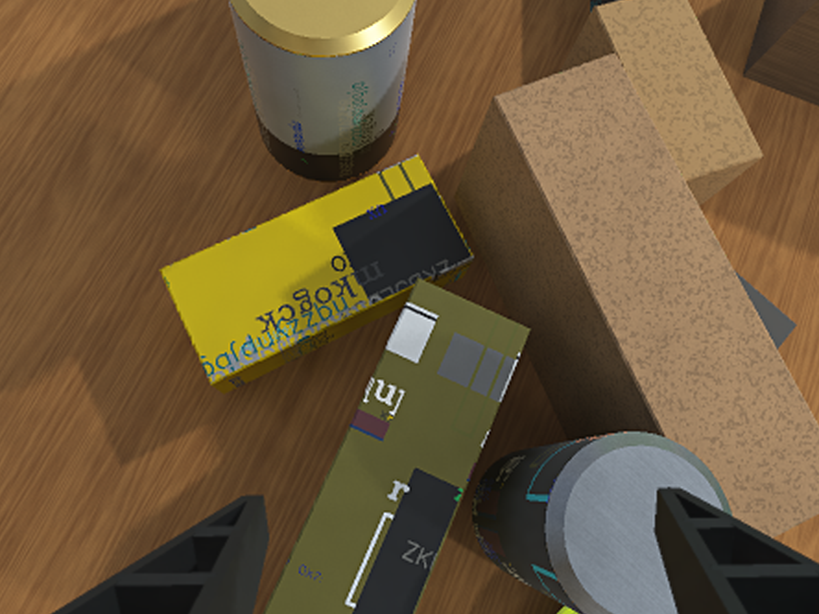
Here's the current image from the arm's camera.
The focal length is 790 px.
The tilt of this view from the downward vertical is 13 degrees.
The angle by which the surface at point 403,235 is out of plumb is 90 degrees.
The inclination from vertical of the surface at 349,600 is 90 degrees.
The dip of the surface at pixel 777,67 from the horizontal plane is 90 degrees.
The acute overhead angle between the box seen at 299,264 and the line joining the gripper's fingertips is 26 degrees.
